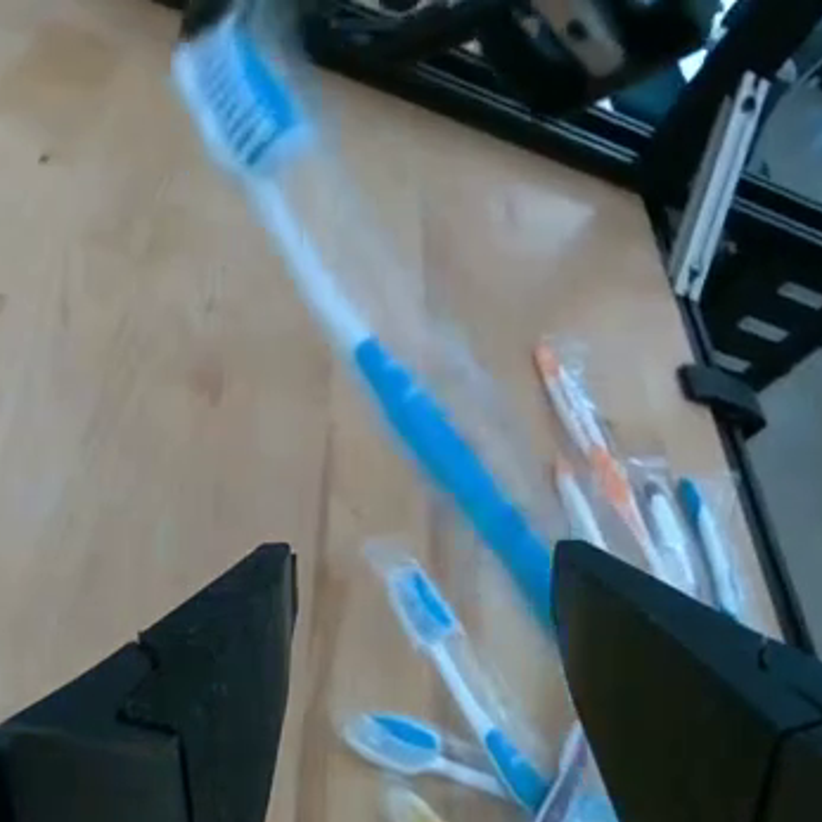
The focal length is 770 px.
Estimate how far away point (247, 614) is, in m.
0.08
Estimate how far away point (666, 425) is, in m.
0.42
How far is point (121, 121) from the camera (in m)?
0.40
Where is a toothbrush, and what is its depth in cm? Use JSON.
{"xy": [422, 612], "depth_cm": 29.0}
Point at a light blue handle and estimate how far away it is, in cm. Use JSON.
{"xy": [527, 785], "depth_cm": 26.6}
